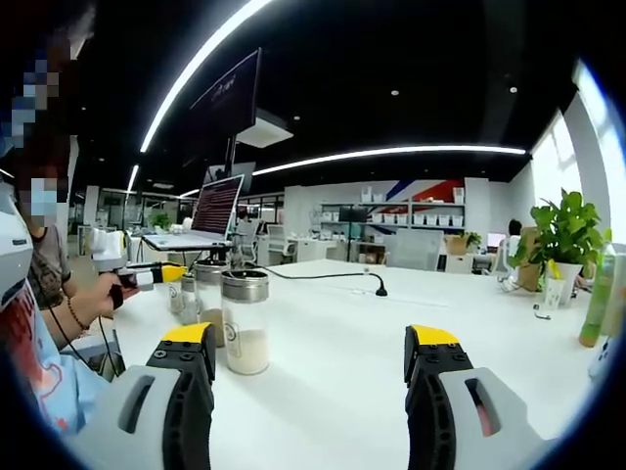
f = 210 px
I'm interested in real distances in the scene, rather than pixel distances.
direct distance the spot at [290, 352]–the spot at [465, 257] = 2.85 meters
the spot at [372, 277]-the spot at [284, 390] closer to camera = The spot at [284, 390]
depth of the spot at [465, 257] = 2.18 meters
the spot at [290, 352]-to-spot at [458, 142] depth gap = 2.59 meters
